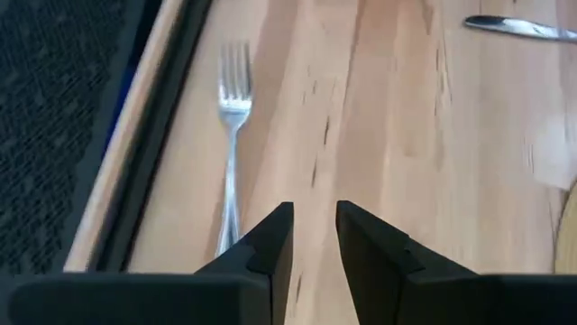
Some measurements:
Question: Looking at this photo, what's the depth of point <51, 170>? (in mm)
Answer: About 430 mm from the camera.

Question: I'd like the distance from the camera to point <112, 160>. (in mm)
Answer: The depth is 222 mm.

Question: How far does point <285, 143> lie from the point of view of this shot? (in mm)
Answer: Close to 250 mm.

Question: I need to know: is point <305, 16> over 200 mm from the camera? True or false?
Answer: true

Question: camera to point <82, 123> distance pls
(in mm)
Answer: Estimated at 452 mm.

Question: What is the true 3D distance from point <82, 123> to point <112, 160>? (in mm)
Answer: ~304 mm

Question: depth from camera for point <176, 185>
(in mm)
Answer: About 231 mm from the camera.

